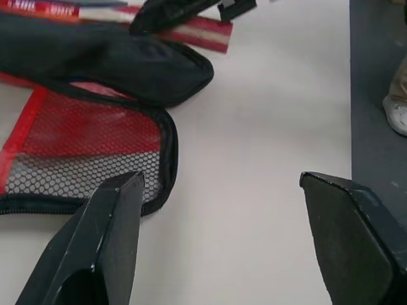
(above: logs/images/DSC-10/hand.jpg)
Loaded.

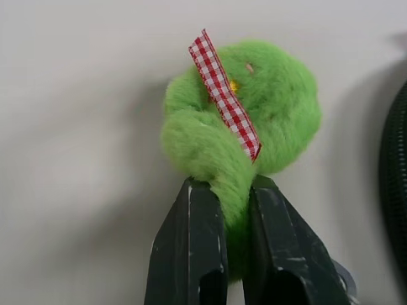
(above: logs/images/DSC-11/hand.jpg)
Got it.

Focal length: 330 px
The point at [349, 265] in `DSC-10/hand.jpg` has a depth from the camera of 0.075 m.
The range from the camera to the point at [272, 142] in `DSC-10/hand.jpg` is 0.278 m.
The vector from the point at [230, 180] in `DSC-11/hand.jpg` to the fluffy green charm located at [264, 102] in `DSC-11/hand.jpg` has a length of 0.034 m.
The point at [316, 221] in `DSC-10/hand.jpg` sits 0.096 m from the camera.
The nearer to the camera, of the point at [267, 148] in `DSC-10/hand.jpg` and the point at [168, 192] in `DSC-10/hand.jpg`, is the point at [168, 192] in `DSC-10/hand.jpg`.
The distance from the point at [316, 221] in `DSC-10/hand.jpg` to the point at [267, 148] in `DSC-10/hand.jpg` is 0.178 m.
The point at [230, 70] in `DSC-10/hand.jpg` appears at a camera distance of 0.344 m.
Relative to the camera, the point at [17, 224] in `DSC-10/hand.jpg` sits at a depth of 0.206 m.
